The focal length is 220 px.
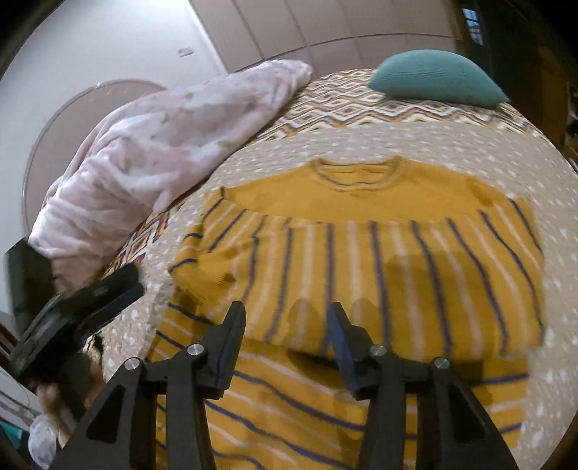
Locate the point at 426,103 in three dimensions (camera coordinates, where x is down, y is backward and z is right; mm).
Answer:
(-381, -404, 376)

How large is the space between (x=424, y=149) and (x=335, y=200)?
0.193 metres

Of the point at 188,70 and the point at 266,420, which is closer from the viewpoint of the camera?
the point at 266,420

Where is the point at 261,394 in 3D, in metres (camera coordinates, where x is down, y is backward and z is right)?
(0.109, -0.139, -0.017)

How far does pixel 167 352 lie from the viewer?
0.209 m

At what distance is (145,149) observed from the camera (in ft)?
1.357

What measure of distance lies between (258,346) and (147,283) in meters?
0.253

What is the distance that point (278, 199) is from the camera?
11.97 inches

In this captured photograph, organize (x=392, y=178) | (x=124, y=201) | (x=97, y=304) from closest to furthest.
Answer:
(x=97, y=304), (x=392, y=178), (x=124, y=201)

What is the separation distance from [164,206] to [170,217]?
46mm

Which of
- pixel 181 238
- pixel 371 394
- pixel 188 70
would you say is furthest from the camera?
pixel 188 70

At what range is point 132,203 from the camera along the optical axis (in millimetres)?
464

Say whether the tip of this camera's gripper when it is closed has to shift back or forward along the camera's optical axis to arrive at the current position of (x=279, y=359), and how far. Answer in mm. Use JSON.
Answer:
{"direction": "forward", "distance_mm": 26}

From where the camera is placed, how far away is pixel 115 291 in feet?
0.411

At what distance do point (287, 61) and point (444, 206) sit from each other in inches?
42.56

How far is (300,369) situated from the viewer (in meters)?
0.148

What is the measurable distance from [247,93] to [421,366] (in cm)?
73.6

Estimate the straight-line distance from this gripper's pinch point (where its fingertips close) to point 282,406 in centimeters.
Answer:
7.7

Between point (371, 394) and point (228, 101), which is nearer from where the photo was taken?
point (371, 394)

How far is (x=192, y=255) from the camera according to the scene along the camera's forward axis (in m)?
0.255

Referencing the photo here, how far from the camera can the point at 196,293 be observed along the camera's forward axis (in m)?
0.214

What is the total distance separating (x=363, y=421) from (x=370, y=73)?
1.214 meters

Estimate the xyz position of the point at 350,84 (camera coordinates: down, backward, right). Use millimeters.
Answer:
(-678, -714, 277)

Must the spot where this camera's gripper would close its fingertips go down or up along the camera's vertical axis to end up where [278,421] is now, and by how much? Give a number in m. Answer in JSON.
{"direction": "down", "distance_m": 0.086}

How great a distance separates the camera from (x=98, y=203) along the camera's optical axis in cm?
39.4

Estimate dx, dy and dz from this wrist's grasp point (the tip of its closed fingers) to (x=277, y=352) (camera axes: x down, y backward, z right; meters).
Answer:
(0.045, -0.031, -0.006)

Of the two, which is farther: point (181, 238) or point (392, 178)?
point (181, 238)
